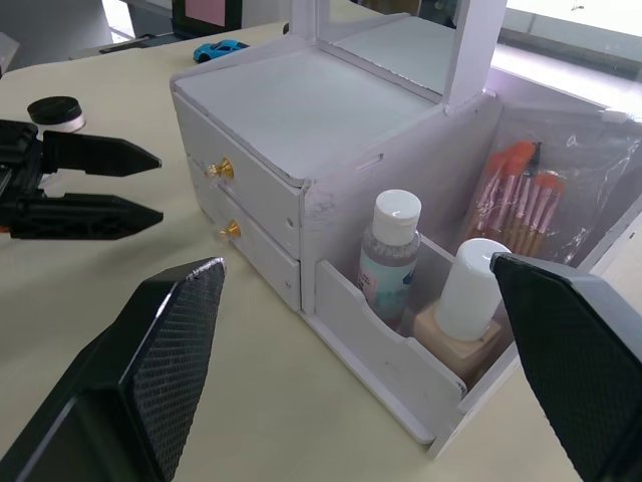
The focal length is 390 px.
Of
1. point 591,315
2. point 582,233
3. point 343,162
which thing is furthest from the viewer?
point 582,233

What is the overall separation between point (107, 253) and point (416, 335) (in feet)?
0.807

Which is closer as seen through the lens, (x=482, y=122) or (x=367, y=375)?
(x=367, y=375)

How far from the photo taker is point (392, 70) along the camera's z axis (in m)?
0.284

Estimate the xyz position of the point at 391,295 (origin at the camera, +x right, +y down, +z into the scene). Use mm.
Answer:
(41, 33, 221)

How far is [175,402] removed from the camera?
0.069 meters

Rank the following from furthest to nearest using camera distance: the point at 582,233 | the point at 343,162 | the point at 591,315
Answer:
the point at 582,233 > the point at 343,162 > the point at 591,315

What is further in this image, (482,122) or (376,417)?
(482,122)

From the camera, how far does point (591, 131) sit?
9.69 inches

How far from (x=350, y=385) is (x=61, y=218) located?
202 millimetres

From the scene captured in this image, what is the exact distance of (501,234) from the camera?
10.52 inches

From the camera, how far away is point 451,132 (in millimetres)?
257

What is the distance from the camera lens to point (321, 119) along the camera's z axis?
0.804 ft

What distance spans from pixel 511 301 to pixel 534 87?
23.1 cm

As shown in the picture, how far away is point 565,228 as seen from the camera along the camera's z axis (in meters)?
0.249

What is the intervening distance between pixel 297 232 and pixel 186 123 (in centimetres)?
13.0

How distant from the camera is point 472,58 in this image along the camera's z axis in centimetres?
23.2

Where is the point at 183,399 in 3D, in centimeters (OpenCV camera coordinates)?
(-2.6, 3.0, 7.3)

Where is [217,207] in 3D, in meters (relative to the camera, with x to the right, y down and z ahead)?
(-0.079, -0.023, 0.304)

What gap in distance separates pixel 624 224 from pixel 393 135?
0.122 meters

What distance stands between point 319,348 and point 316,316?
0.86 inches

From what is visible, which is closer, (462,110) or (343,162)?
(343,162)

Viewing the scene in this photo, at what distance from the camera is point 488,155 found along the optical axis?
30.4 centimetres
